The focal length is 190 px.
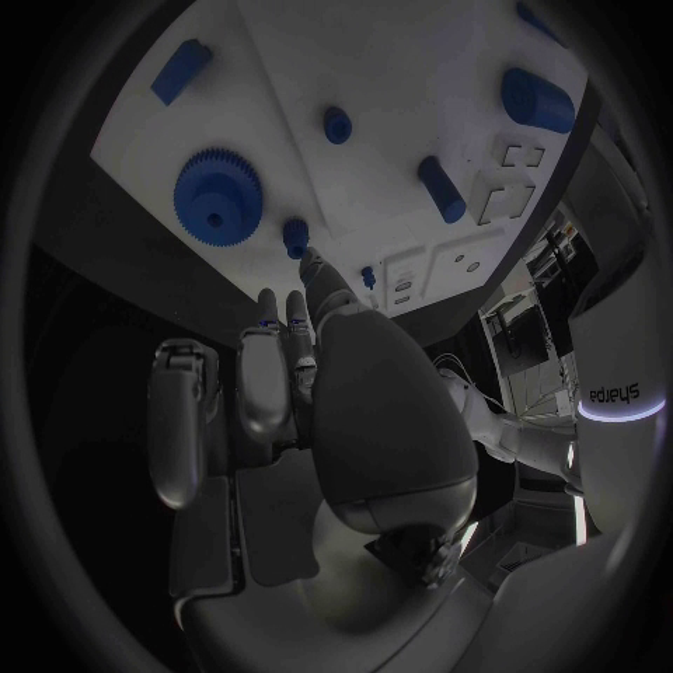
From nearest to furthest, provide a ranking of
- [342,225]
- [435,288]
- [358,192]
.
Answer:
1. [358,192]
2. [342,225]
3. [435,288]

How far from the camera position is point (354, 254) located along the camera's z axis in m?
0.186

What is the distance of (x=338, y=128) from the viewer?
0.069 m

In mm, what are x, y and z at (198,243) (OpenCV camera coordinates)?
(-112, -62, 127)

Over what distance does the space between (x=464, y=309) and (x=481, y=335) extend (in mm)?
1192

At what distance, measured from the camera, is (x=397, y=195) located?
12.0cm

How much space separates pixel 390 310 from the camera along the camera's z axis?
0.306 meters

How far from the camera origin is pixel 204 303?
0.648 ft

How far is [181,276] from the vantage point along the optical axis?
0.154m

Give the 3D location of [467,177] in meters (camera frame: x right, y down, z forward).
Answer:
(0.119, -0.111, 0.117)

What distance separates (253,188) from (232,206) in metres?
0.016

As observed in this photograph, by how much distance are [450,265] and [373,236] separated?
13.2 cm

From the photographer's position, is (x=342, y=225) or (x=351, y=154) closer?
(x=351, y=154)

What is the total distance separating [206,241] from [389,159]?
0.428ft

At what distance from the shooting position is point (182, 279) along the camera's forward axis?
157 millimetres

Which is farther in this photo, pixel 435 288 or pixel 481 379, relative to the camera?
pixel 481 379

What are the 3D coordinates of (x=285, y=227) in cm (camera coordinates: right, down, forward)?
(-3.7, -6.8, 13.7)

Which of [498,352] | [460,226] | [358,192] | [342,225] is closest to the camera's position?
[358,192]

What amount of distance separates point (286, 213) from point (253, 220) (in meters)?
0.028

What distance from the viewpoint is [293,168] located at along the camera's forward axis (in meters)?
0.103

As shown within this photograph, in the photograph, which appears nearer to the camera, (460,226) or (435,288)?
(460,226)

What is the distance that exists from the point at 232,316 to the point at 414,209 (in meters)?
0.235

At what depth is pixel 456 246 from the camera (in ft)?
0.618
